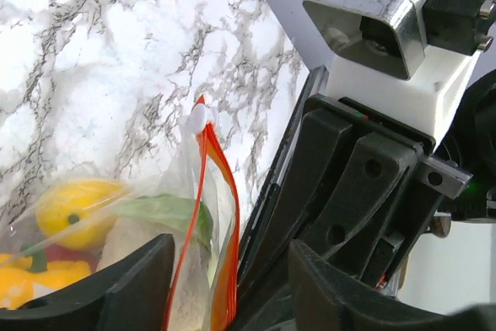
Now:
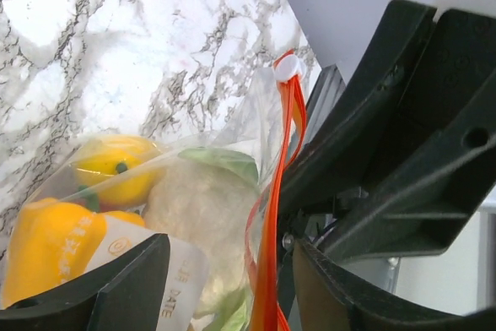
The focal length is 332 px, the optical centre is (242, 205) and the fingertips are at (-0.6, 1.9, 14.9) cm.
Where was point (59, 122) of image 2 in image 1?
[32, 163]
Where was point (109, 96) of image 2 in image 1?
[82, 131]
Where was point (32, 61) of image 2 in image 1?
[0, 107]
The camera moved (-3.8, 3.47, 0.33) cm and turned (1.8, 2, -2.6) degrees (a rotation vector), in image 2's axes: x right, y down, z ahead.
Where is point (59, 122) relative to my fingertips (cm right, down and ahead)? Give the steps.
In image 1: (32, 163)
Lens distortion: small
Without the rotation = (32, 163) rotated by (-1.8, -2, 2.6) degrees = (18, 163)
Shift in x = 18 - 59 = -41 px
Pixels from centre = 18 - 242 = -224 px
Depth = (focal length * move right - pixels from centre * move ahead) / shift = (332 * (-3.8) - (-224) * 0.33) / (-41) = (-1261.6 - (-73.92)) / (-41) = -1187.68 / (-41) = 29.0 cm
Right of the camera ~ -16.2 cm
Down from the camera ~ -7.3 cm
From the fingertips = (right, down, depth) - fingertips = (-16.2, -7.3, 29.0) - (-0.6, 1.9, 14.9) = (-15.6, -9.2, 14.1) cm
If I closed now, would that point be between the fingertips? no
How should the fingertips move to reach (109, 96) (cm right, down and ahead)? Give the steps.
In image 1: (82, 131)
Lens distortion: small
Without the rotation = (82, 131) rotated by (-1.8, -2, 2.6) degrees = (72, 133)
Shift in x = 72 - 109 = -37 px
Pixels from centre = 72 - 242 = -170 px
Depth = (focal length * move right - pixels from centre * move ahead) / shift = (332 * (-3.8) - (-170) * 0.33) / (-37) = (-1261.6 - (-56.1)) / (-37) = -1205.5 / (-37) = 32.6 cm
Right of the camera ~ -13.3 cm
Down from the camera ~ -10.9 cm
From the fingertips = (right, down, depth) - fingertips = (-13.3, -10.9, 32.6) - (-0.6, 1.9, 14.9) = (-12.7, -12.8, 17.7) cm
If I closed now, would that point be between the fingertips? no
